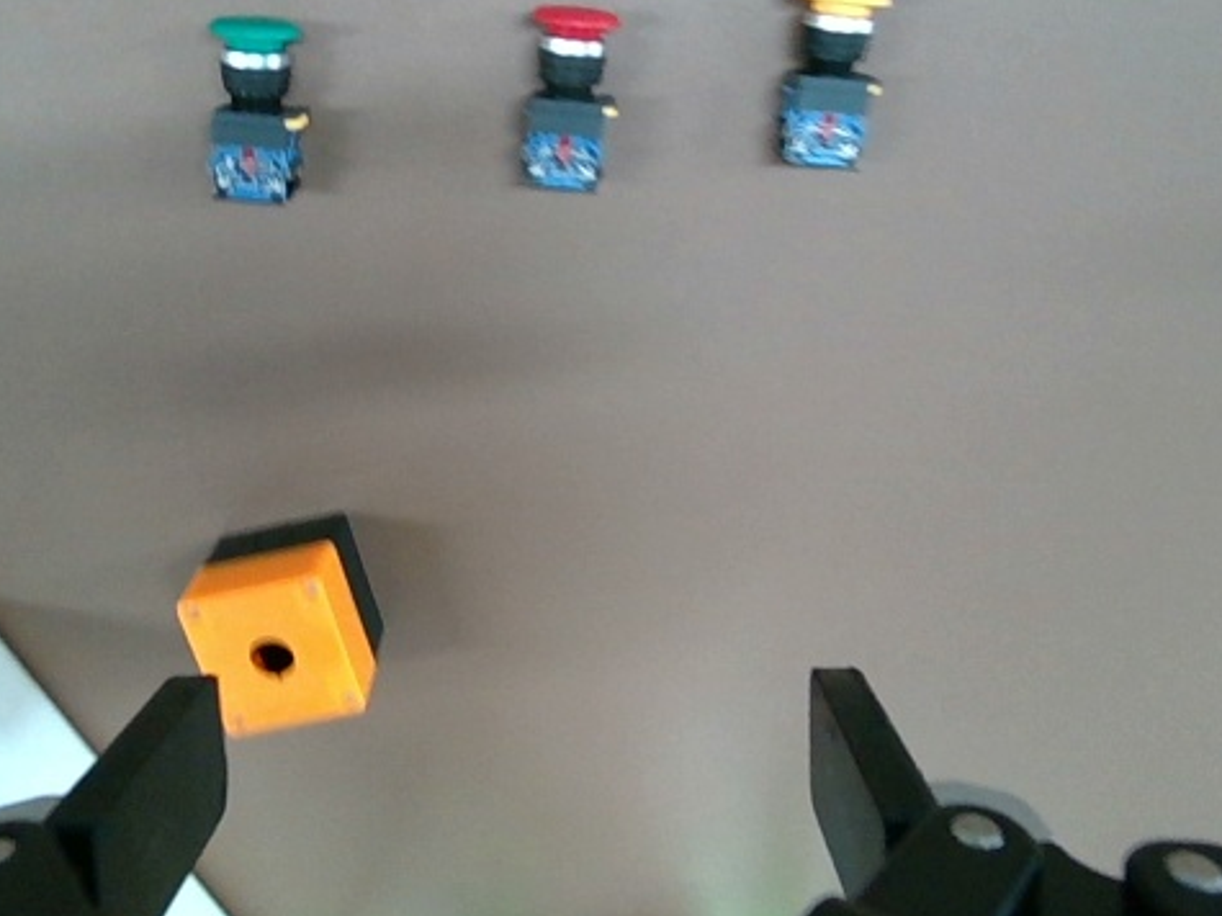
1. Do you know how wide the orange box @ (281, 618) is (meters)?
approx. 0.089 m
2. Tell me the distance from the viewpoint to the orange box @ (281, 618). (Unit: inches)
approx. 18.5 in
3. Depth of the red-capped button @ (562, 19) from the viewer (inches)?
approx. 16.6 in
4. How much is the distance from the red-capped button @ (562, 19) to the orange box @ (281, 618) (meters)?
approx. 0.304 m
